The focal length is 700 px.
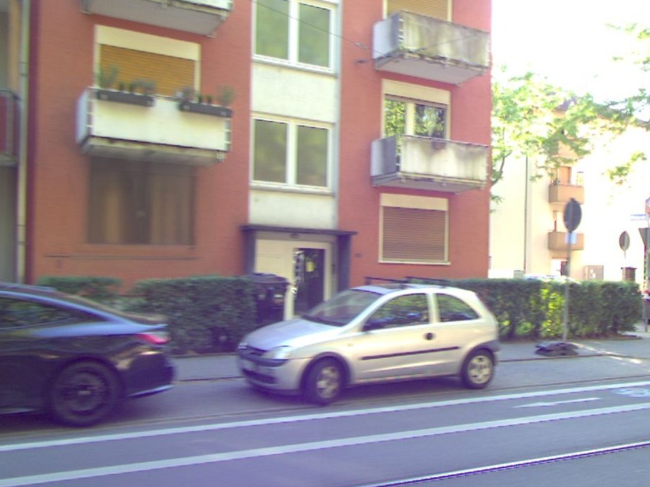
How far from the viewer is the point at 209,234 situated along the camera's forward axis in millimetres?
15403

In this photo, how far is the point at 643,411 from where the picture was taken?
7536 millimetres

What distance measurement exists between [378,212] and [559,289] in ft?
15.4

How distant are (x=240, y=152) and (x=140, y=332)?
8.35 m

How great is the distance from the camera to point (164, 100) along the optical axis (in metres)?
13.8

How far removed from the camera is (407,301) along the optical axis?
32.0 ft

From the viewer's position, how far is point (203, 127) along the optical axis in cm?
1411

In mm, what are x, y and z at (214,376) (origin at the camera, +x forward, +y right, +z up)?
(9883, -1527, -1787)

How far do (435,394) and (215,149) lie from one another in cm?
741

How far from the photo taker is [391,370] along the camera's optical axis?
933cm

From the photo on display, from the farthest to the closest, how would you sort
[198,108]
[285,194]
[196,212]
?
1. [285,194]
2. [196,212]
3. [198,108]

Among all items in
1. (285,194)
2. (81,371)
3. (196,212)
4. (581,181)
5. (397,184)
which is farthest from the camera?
(581,181)

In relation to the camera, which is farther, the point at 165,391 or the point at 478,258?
the point at 478,258

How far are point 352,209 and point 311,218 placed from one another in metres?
1.04

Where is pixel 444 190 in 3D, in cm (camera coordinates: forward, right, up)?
(1821, 314, 132)

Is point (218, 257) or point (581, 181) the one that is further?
point (581, 181)

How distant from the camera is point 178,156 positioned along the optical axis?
1492 cm

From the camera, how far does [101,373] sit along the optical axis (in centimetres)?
761

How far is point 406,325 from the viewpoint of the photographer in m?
9.32

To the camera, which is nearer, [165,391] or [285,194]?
[165,391]

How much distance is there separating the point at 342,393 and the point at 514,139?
3102cm

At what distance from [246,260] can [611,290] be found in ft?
29.9

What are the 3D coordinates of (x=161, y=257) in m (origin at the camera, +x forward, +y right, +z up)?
(14.94, -3.36, -0.29)
